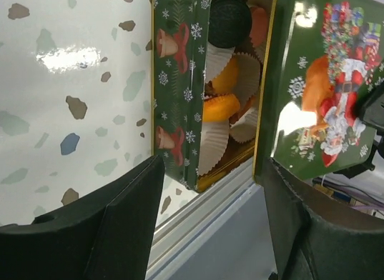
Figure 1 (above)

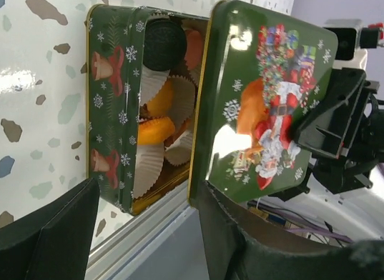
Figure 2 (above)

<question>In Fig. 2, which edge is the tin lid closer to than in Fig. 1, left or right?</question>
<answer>left</answer>
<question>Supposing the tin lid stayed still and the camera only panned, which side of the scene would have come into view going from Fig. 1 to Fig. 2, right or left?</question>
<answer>right</answer>
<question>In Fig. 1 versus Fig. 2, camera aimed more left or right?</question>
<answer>left</answer>
